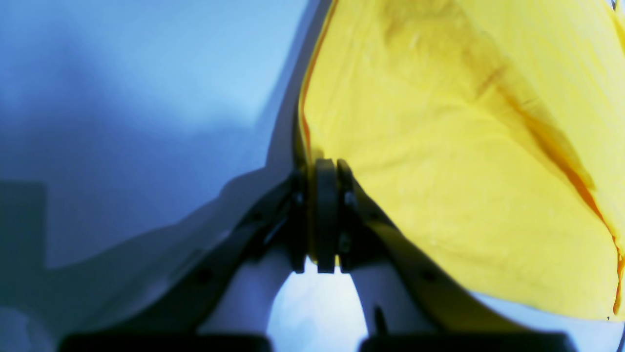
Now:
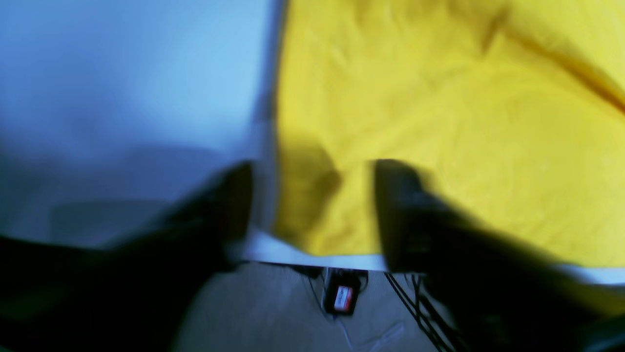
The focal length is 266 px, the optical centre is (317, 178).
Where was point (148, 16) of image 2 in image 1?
out of view
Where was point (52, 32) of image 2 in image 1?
out of view
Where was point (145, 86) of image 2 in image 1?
out of view
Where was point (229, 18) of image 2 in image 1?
out of view
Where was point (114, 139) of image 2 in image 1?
out of view
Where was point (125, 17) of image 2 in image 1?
out of view
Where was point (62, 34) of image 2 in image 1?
out of view
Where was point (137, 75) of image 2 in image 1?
out of view
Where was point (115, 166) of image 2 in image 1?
out of view
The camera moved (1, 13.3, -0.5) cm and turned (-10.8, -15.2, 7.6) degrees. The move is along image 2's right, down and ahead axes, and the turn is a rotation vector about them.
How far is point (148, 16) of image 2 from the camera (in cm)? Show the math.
Same point in image 1: out of view, so can't triangulate
Depth ≈ 12.0 cm
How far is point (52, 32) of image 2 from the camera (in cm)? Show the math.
Same point in image 1: out of view, so can't triangulate
Depth ≈ 11.6 cm
